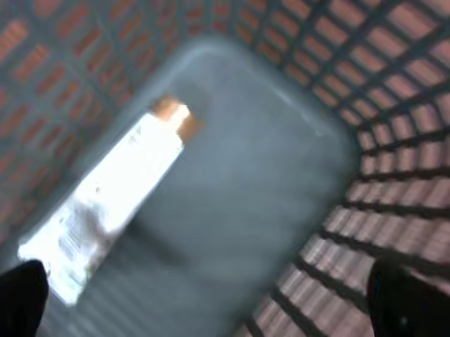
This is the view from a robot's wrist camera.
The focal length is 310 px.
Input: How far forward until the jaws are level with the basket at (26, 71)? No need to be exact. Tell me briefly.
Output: 13 centimeters.
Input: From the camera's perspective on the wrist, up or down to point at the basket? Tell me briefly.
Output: Up, in its own frame.
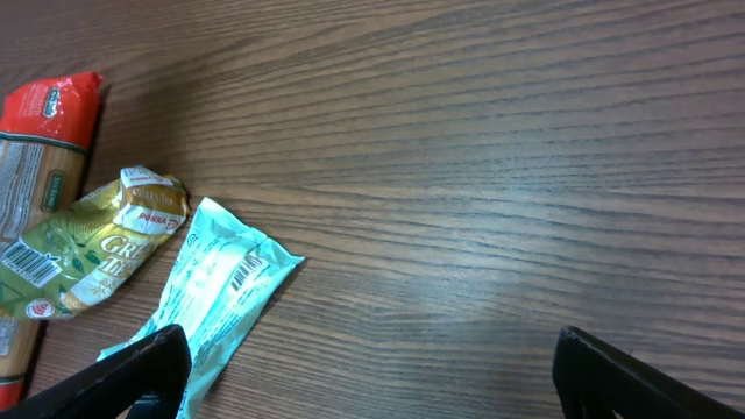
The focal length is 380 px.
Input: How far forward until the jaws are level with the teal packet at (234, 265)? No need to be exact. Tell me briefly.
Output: 12 centimeters.
